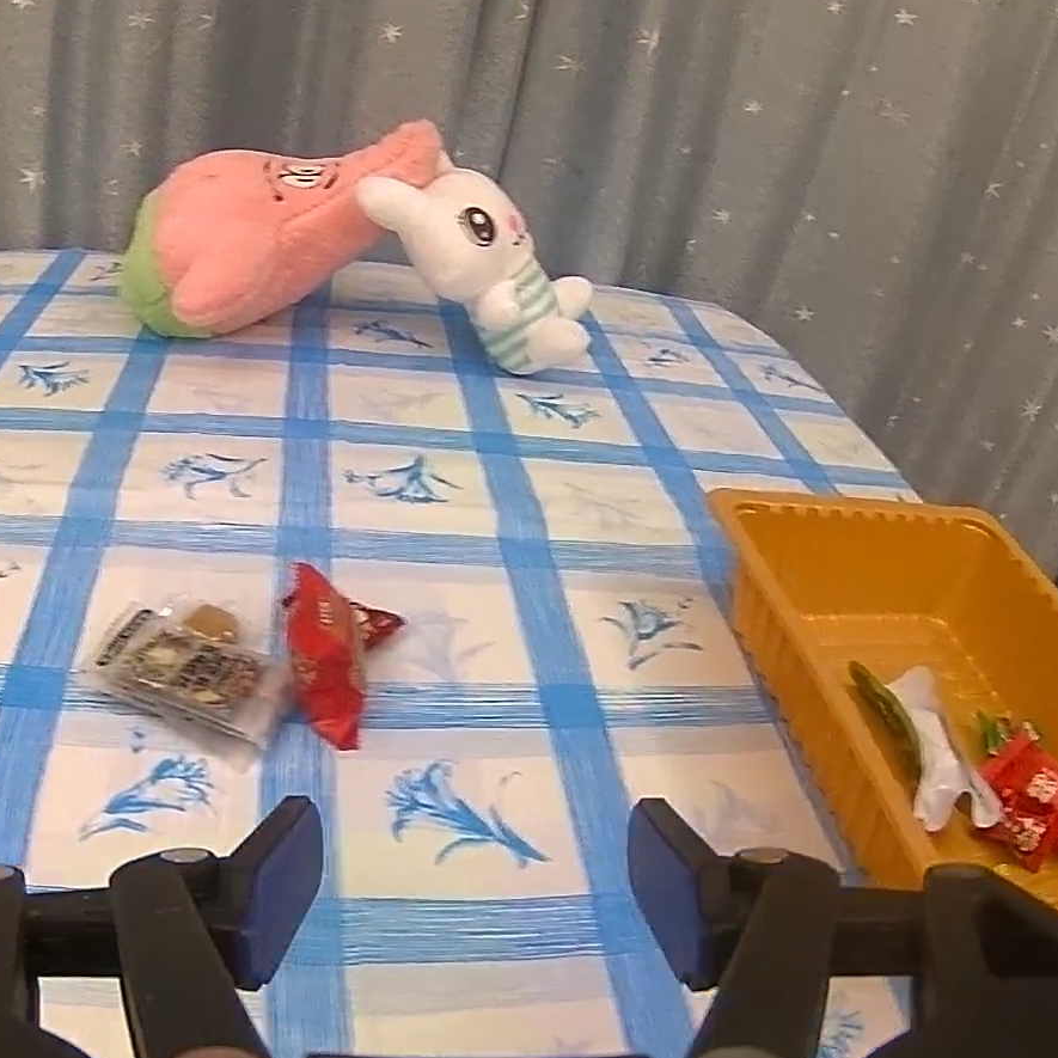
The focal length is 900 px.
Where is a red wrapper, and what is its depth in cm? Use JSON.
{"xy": [325, 637], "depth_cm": 33.8}
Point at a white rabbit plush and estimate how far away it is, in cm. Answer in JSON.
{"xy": [465, 238], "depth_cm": 56.4}
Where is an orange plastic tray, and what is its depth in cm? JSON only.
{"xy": [837, 583], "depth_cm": 48.1}
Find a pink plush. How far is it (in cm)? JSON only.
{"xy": [239, 233], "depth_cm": 54.6}
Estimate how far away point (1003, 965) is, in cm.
7.7
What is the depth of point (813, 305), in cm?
94.7
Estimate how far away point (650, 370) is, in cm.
70.7
